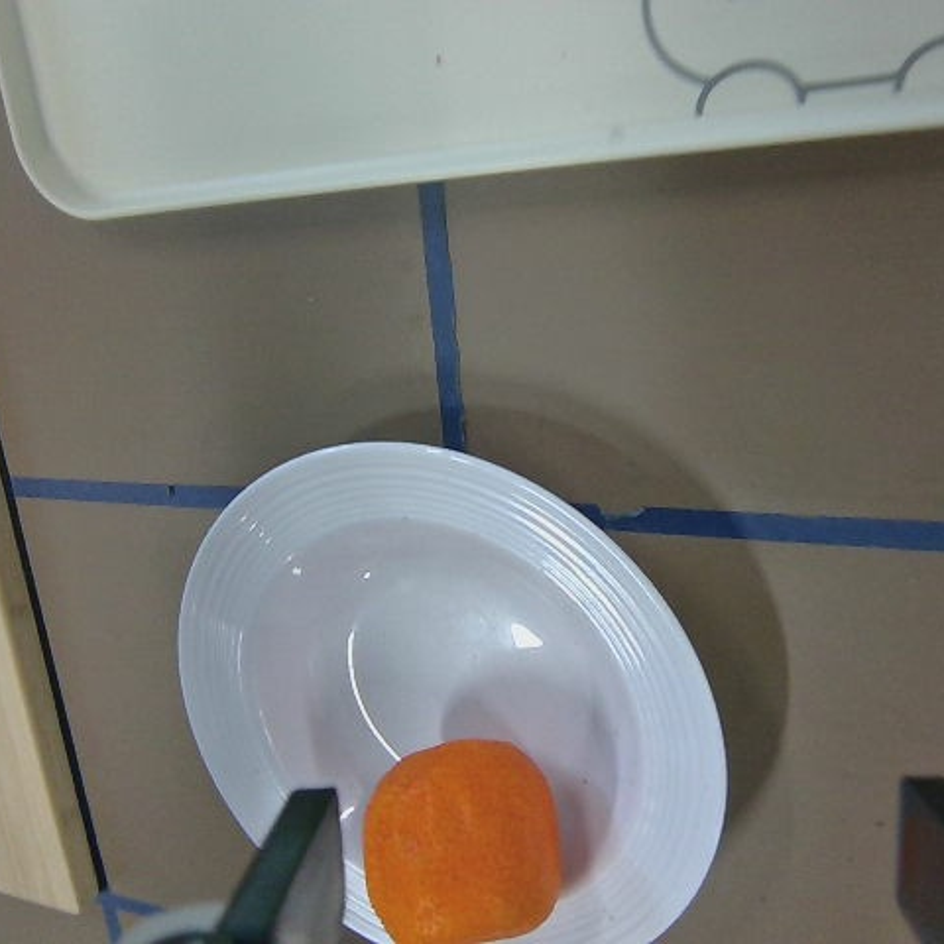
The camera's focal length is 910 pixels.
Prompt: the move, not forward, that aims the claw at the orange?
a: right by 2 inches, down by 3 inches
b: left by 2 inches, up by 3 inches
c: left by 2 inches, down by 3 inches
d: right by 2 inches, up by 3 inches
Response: c

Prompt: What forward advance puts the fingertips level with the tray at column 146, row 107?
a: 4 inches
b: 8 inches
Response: b

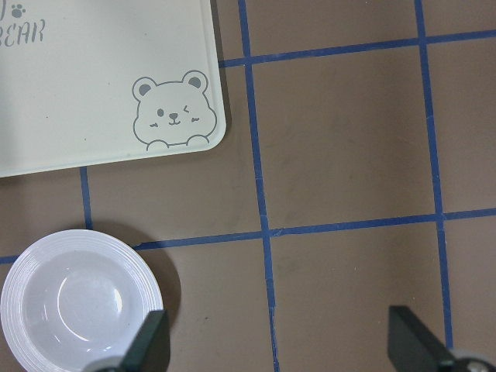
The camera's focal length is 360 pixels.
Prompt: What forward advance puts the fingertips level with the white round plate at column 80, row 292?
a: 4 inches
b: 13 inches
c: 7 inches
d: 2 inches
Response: b

